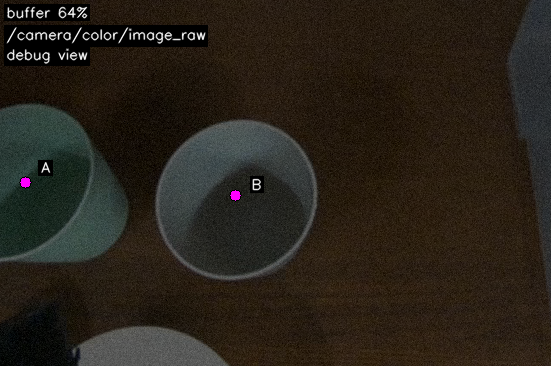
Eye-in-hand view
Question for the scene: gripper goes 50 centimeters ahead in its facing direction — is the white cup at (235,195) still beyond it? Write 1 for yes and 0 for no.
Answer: 0
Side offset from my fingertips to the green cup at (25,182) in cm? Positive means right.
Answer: -18.5
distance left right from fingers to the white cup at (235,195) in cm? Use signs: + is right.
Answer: -6.8
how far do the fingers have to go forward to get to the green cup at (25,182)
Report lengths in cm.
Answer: 20.5
